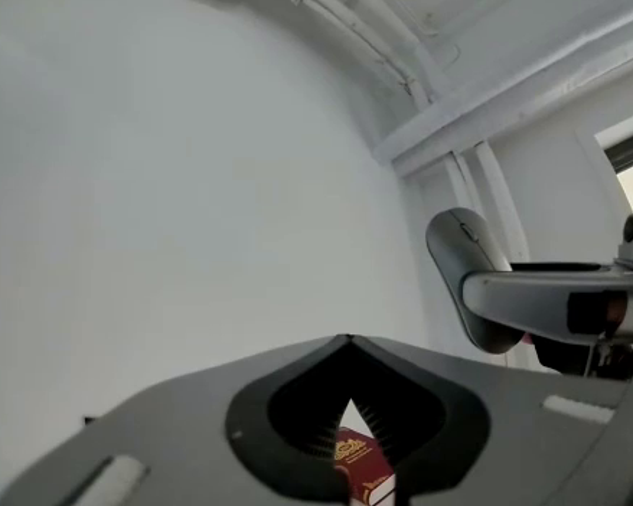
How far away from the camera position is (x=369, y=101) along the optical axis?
4.435 ft

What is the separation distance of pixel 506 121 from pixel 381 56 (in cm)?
93.1

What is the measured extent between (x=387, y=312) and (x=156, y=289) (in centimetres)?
83.9

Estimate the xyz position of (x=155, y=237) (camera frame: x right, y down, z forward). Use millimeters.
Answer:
(-416, -32, 507)

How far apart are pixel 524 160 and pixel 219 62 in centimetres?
167.7

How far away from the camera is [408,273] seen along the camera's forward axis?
1086mm

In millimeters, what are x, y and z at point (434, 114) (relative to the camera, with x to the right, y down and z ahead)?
(572, -684, 849)

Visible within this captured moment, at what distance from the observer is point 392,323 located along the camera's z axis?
36.30 inches

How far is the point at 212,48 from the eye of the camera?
695 mm

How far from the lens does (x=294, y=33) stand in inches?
41.66

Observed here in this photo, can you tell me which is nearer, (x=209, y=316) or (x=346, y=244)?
(x=209, y=316)

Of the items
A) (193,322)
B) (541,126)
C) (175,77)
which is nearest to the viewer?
(193,322)

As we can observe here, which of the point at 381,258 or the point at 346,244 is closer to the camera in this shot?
the point at 346,244

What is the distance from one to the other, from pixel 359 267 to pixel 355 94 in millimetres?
1213

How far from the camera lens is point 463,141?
93.8cm

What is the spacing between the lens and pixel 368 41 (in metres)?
0.992

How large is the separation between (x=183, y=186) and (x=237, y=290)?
33.1cm

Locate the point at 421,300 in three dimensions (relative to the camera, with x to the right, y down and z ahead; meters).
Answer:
(0.566, 0.271, 1.099)

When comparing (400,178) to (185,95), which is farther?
(400,178)

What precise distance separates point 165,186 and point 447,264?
2.234ft

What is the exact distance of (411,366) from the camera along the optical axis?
74 mm

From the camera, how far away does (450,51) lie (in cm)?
105.4

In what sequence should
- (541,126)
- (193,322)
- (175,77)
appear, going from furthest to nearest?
(541,126), (175,77), (193,322)
